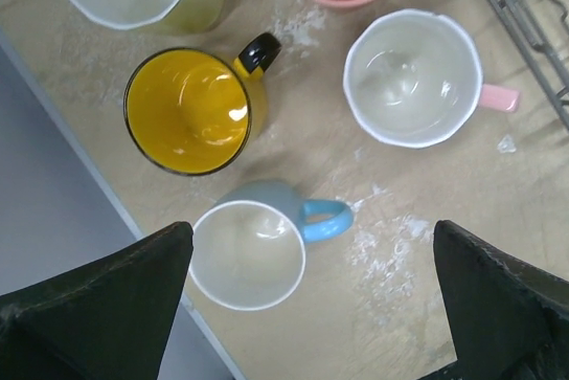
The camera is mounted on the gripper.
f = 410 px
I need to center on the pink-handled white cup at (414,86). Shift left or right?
right
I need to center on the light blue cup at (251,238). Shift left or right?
left
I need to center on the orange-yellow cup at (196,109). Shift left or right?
left
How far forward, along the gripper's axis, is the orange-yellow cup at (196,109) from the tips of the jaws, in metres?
0.195 metres
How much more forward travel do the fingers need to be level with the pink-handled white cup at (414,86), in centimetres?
19.8 centimetres
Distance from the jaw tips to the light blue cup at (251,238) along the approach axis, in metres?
0.127 metres
